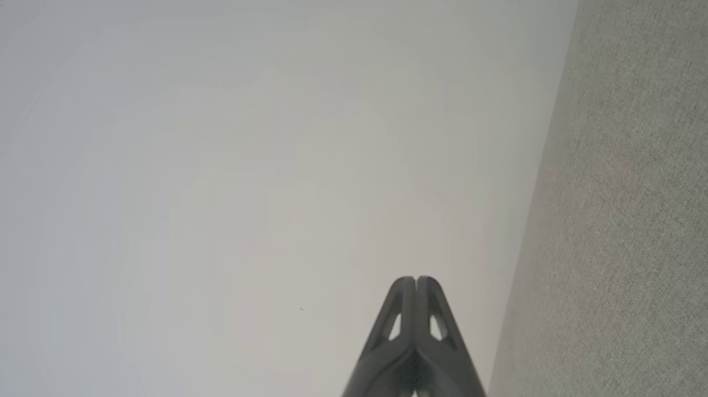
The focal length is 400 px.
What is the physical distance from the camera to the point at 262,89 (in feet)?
1.855

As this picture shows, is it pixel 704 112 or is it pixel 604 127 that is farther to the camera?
pixel 604 127

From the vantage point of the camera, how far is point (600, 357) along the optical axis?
0.643 feet

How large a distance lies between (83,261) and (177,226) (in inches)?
6.58

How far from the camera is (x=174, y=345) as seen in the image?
28.02 inches

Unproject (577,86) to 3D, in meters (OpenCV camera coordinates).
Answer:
(0.146, -0.074, 0.252)

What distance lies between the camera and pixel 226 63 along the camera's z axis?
555 mm

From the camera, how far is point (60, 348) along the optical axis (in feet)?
2.411

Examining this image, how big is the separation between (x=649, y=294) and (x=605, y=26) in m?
0.152

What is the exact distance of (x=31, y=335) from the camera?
0.722 meters

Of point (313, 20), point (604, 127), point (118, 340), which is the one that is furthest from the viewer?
point (118, 340)

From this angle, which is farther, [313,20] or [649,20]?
[313,20]

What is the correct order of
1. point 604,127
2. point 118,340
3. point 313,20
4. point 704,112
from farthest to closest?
point 118,340, point 313,20, point 604,127, point 704,112

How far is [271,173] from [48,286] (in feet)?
1.385

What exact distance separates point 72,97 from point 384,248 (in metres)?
0.459

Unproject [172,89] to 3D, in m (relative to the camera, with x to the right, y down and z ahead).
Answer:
(-0.228, -0.136, 0.569)

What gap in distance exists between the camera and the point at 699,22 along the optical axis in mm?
143

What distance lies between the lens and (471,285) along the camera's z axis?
0.677 m

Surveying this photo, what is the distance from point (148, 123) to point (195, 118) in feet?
0.205

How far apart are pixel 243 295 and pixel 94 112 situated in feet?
1.044

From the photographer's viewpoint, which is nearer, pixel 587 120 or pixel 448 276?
pixel 587 120

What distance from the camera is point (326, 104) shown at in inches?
22.38

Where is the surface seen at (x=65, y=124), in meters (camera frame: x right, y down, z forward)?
(-0.373, -0.093, 0.588)
